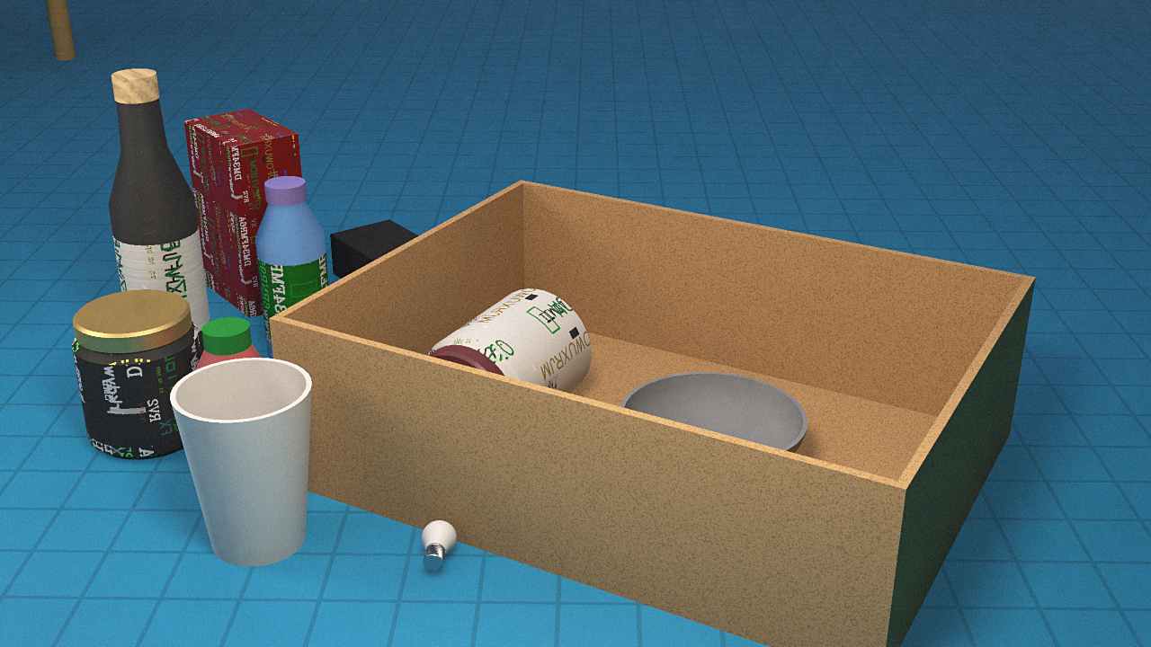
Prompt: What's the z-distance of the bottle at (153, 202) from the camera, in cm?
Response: 92.9

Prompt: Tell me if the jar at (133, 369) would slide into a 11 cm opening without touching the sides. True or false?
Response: true

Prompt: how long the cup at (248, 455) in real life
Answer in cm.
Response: 12.3

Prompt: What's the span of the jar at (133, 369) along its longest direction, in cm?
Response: 11.5

